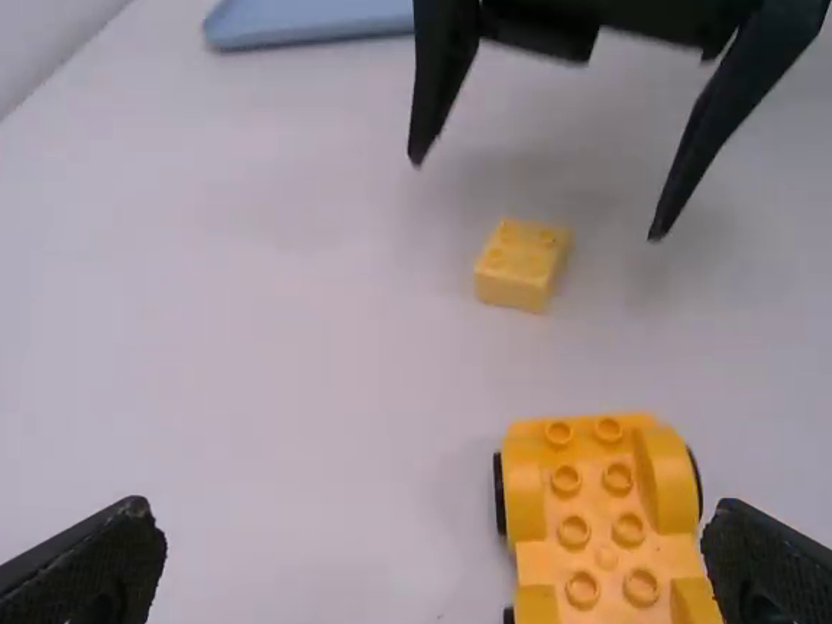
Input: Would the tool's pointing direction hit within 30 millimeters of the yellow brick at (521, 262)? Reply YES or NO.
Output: NO
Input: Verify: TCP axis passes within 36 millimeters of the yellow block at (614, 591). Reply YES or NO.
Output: NO
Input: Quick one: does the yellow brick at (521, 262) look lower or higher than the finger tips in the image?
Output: higher
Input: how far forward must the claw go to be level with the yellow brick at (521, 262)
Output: 158 millimeters
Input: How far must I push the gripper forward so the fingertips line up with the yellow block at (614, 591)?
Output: 37 millimeters
